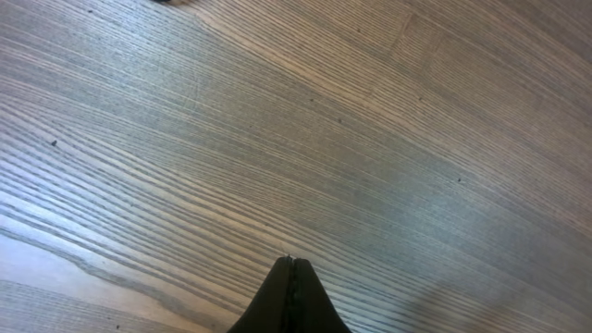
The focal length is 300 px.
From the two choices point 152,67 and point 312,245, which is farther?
point 312,245

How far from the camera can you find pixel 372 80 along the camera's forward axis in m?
0.276

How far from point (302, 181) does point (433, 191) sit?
0.451 feet

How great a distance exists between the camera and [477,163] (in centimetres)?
31.0

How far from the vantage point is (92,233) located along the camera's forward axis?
0.875 feet

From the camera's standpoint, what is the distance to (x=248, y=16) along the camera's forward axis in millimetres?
250

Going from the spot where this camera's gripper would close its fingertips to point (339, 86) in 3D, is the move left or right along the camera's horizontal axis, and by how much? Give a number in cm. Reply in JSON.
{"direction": "right", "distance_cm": 4.0}

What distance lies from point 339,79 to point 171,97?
148 mm

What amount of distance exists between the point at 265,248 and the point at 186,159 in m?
0.113

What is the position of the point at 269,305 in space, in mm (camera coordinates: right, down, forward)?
(-6, 30, 64)

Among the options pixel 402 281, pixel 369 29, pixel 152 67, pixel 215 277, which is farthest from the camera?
pixel 402 281

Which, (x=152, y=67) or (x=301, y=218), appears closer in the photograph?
(x=152, y=67)

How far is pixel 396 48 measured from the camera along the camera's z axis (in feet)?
0.899

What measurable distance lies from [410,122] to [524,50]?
0.136 meters

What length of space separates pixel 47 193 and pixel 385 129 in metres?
0.306

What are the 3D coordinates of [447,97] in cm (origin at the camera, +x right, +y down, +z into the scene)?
(14.7, -6.8, 29.1)

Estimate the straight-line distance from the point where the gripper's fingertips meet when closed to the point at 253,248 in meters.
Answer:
0.206

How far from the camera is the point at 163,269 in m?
0.283

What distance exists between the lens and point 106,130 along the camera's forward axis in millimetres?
251

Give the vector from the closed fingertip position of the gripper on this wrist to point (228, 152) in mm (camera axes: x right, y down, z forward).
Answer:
(-60, -48, 174)

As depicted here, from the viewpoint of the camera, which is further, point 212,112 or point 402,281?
point 402,281

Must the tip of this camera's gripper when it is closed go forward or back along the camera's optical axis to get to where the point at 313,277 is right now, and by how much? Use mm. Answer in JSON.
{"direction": "back", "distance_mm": 18}

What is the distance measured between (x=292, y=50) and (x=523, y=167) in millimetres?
274

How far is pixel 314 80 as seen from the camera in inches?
10.57

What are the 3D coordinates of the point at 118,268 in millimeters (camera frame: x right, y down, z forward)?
(-165, 94, 277)

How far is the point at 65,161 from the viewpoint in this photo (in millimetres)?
251

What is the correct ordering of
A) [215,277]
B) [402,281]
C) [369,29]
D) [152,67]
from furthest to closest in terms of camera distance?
1. [402,281]
2. [215,277]
3. [369,29]
4. [152,67]
